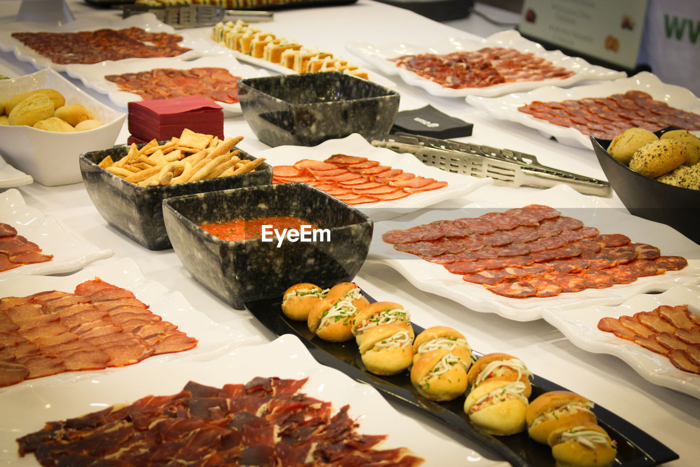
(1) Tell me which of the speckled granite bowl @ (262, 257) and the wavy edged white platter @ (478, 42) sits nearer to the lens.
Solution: Going with the speckled granite bowl.
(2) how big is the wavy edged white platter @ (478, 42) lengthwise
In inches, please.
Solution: I make the wavy edged white platter @ (478, 42) about 20.4 inches.
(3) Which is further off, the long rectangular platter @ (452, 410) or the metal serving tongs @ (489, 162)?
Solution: The metal serving tongs is the more distant one.
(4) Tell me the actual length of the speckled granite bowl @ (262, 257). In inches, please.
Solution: Roughly 7.9 inches at its longest.
